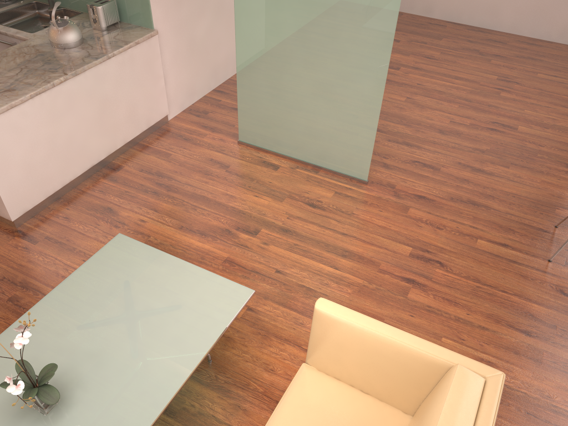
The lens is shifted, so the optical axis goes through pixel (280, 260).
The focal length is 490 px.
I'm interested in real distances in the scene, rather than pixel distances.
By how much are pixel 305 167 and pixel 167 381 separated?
8.99ft

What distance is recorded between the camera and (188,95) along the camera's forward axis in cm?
511

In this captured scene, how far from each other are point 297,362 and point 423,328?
88 cm

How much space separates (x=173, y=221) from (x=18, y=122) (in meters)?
1.27

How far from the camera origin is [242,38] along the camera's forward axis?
399 cm

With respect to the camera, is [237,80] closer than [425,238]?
No

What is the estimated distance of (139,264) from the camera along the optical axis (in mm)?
2741

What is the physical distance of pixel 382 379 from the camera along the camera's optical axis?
7.50 feet

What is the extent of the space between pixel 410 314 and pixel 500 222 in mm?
1338

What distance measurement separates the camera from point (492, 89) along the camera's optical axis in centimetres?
571

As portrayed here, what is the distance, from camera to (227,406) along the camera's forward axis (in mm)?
2754

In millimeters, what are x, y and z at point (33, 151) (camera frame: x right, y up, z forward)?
(-1824, 807, 3611)

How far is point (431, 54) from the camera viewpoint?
6.38m

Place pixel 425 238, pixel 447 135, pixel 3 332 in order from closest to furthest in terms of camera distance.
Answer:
pixel 3 332
pixel 425 238
pixel 447 135

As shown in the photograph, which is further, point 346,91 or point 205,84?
point 205,84

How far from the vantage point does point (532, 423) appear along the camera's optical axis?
8.97 feet

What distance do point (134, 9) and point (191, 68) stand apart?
2.74 ft

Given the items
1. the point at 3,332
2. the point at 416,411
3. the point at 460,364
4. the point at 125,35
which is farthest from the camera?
the point at 125,35

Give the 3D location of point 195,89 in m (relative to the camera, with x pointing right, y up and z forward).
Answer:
(-0.90, 1.82, 5.19)

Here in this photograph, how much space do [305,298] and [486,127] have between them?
307 centimetres

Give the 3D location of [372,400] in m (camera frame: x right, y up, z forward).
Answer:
(0.44, -0.68, 2.36)

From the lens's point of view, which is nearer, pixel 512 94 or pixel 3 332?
pixel 3 332

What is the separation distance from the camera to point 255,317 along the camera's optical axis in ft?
10.5
